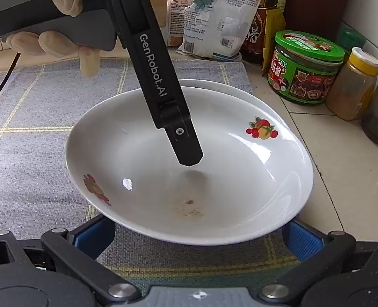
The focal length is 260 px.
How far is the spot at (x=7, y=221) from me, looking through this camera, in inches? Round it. Roughly 7 inches.
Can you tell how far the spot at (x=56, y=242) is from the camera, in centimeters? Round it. Roughly 8 centimeters.
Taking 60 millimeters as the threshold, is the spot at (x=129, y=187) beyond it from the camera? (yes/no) Yes.
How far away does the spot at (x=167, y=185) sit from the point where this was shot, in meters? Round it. Roughly 0.16 meters.
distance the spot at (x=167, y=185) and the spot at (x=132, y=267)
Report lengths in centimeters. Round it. Roughly 7 centimeters.
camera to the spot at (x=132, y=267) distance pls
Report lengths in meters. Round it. Roughly 0.17 meters.
